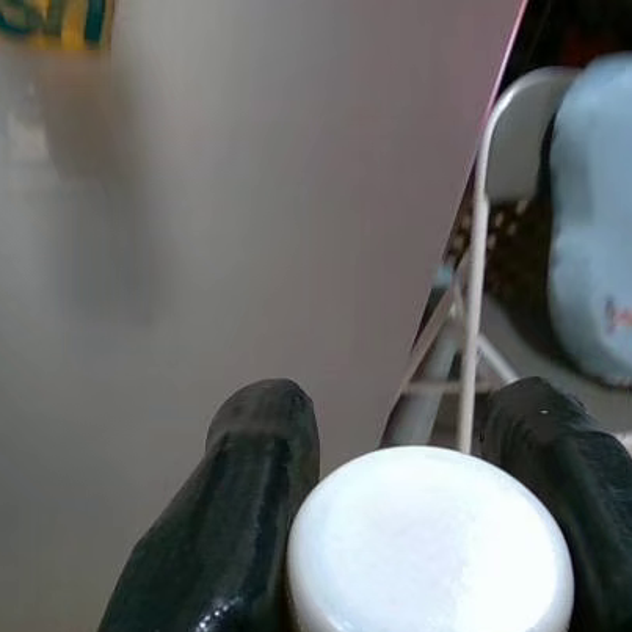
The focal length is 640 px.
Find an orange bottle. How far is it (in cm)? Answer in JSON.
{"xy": [421, 629], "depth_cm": 5.8}
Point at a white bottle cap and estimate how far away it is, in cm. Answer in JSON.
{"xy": [428, 570], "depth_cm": 6.2}
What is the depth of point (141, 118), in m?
0.304
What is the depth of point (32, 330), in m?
0.347
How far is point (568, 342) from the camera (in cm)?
88.4
